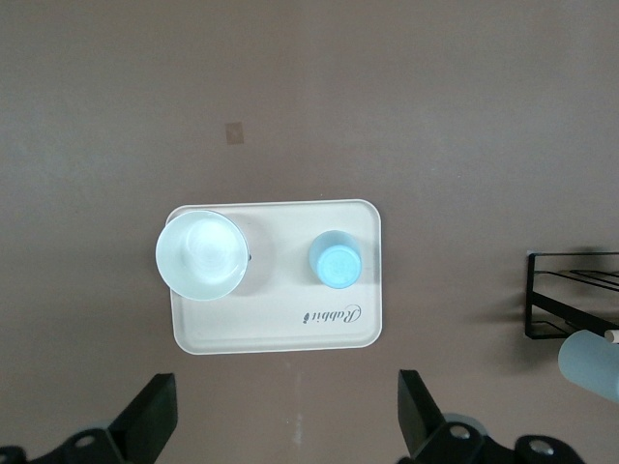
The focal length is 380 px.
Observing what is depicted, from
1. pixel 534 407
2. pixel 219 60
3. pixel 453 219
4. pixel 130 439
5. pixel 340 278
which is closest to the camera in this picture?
pixel 130 439

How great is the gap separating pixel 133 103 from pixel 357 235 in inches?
14.27

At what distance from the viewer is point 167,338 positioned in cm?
55.6

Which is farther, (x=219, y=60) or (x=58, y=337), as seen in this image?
(x=58, y=337)

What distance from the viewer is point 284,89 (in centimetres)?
51.9

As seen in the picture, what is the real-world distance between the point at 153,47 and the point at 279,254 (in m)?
0.333

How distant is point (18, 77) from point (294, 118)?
0.378 m

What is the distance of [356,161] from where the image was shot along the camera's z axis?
1.751ft

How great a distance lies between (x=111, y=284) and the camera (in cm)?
54.4

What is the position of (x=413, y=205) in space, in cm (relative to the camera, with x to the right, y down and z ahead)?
(14.6, -4.5, 54.4)

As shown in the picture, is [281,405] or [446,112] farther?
[281,405]

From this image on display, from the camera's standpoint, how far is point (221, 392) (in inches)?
22.39

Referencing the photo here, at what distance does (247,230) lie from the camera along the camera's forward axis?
1.772 feet

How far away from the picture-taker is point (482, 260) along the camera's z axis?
55.7 cm

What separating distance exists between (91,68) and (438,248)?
1.805 feet

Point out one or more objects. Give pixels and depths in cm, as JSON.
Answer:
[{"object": "grey cup", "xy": [590, 365], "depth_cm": 45.3}]

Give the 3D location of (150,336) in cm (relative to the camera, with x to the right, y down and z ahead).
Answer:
(-24.1, 15.0, 55.5)

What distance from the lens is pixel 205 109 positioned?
519 millimetres
